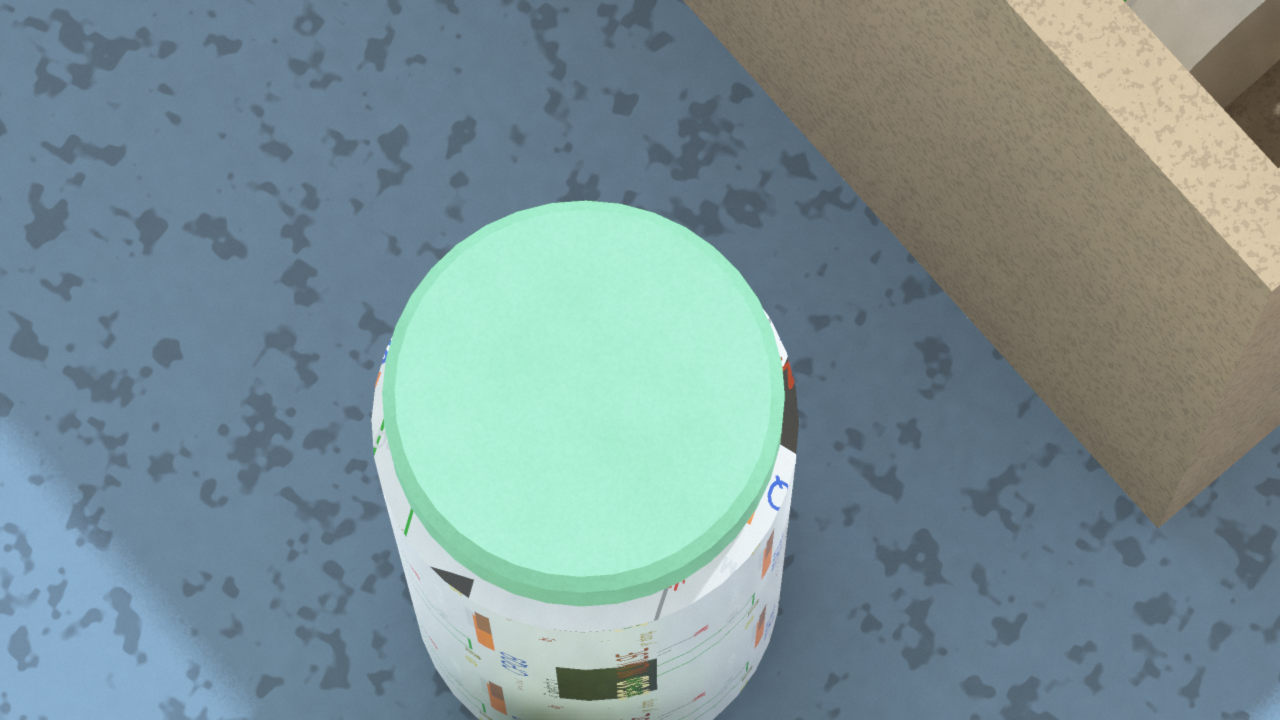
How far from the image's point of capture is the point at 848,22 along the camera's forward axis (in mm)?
808

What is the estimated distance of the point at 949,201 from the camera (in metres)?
0.836

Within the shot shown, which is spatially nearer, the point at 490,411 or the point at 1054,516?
the point at 490,411

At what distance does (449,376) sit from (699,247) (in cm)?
4.2

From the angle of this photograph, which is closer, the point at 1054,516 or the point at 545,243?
the point at 545,243

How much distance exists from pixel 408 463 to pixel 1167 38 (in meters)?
0.178

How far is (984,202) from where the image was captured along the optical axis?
0.816 meters

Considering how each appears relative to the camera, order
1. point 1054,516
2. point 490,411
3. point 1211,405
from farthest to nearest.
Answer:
point 1054,516 → point 1211,405 → point 490,411

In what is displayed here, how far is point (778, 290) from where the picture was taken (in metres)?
0.886

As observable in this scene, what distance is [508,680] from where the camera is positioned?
2.618 feet

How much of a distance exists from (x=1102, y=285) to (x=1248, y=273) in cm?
7.6

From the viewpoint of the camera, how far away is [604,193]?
89.1 centimetres

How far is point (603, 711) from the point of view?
0.810 metres

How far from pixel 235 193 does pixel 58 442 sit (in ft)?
0.184

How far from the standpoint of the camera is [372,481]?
87.8cm

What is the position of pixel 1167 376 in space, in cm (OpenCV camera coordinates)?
(8.6, 0.3, 79.5)

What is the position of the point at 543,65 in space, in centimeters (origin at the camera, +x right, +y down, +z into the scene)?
(-1.8, -5.4, 89.7)
